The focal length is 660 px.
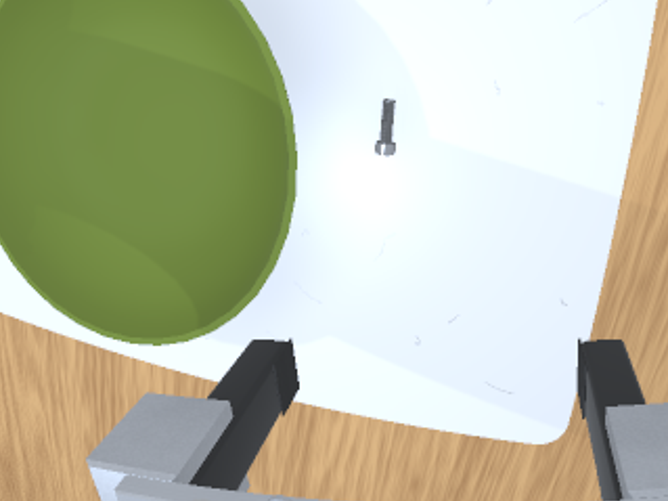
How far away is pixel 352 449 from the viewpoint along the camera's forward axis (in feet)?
0.998

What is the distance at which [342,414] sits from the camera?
0.298 meters

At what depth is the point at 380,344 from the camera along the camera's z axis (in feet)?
0.918

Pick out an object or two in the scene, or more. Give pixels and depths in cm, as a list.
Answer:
- bolt (386, 131): 24.1 cm
- bowl (132, 139): 27.6 cm

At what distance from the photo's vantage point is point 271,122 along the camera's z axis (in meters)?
0.241

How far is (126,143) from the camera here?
0.277 meters

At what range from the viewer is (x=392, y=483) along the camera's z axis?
1.003 ft

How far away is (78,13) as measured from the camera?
25.3 cm
